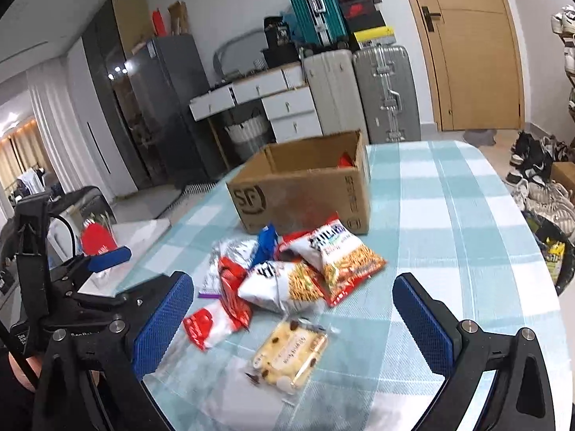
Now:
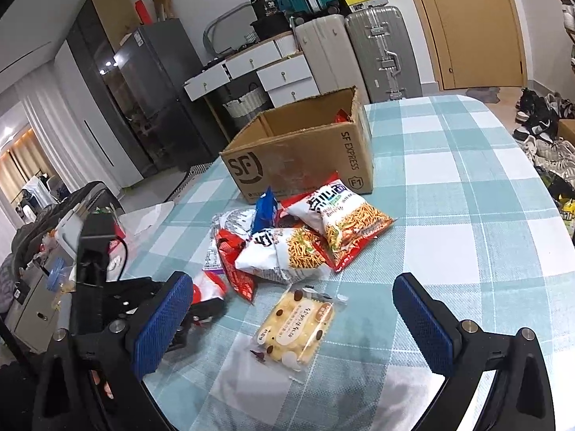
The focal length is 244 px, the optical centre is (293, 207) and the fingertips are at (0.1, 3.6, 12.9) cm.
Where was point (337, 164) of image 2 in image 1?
[337, 205]
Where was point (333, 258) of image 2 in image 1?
[329, 294]
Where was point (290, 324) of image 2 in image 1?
[285, 351]
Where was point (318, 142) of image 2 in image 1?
[322, 183]
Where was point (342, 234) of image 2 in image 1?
[339, 272]
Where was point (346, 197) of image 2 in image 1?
[345, 237]
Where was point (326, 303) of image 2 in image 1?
[320, 334]
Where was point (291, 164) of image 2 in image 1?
[294, 201]
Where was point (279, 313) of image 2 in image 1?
[275, 340]
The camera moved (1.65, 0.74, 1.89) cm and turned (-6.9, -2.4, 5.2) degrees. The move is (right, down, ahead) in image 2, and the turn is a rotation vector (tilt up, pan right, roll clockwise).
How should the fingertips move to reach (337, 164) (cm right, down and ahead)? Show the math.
Same point in image 1: (337, 205)
Lens distortion: small
Corrected for the turn = (337, 205) rotated by (6.9, 2.4, -5.2) degrees = (346, 171)
Disparity in x = 346 - 337 = 9 px, too small to triangulate
Depth by eye ≈ 31.8 cm
Right of the camera ≈ 5.8 cm
Down from the camera ≈ -5.8 cm
From the fingertips = (right, down, depth) - fingertips = (5.8, -5.8, 31.8) - (0.1, 3.6, 12.9) = (5.7, -9.4, 18.9) cm
Between the fingers? no
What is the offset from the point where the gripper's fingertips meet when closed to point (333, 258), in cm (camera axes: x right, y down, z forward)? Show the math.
Same point in image 1: (329, 294)
Lens distortion: too large to triangulate
Depth by eye ≈ 25.3 cm
Right of the camera ≈ 4.2 cm
Down from the camera ≈ 5.5 cm
From the fingertips = (right, down, depth) - fingertips = (4.2, 5.5, 25.3) - (0.1, 3.6, 12.9) = (4.1, 1.9, 12.4) cm
Between the fingers? no
